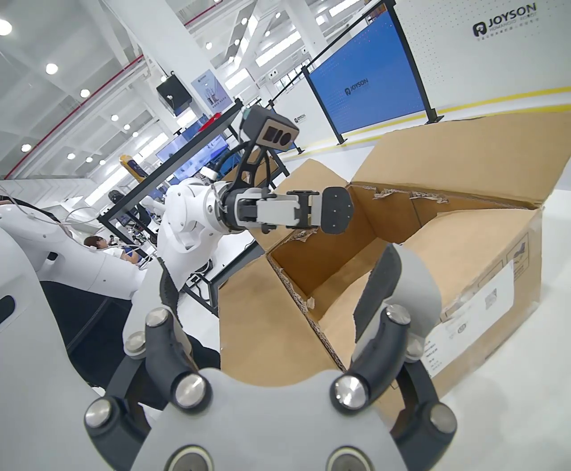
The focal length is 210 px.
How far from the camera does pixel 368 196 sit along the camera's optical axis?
43.6 centimetres

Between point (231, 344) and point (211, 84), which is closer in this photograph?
point (231, 344)

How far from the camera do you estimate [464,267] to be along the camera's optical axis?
0.203 metres

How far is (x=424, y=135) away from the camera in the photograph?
0.359m

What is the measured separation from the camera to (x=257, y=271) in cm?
40.2

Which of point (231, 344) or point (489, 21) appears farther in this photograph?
point (489, 21)

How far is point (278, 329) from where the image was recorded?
0.897 feet

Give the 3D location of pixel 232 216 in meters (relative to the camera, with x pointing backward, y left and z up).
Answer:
(-0.290, 0.065, 0.021)

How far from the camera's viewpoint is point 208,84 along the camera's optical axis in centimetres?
344.4

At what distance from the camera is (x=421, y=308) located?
0.256ft

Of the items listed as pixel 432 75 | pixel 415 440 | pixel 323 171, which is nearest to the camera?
pixel 415 440

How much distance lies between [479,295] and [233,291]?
1.096 feet

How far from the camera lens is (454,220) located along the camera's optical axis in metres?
0.261

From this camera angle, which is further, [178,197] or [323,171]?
[323,171]

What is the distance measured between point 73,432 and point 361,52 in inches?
116.93

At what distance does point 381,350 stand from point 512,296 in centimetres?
26.0

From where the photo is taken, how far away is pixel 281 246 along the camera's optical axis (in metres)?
0.457

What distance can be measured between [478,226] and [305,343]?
8.95 inches

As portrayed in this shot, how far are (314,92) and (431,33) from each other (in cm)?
147.1

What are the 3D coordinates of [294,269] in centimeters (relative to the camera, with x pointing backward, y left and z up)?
(-48.2, -2.9, -8.0)

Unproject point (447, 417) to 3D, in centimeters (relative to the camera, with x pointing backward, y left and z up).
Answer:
(-6.4, -5.2, -5.8)

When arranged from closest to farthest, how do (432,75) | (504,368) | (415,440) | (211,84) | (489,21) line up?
(415,440) → (504,368) → (489,21) → (432,75) → (211,84)

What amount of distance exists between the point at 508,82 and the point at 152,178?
8.206ft
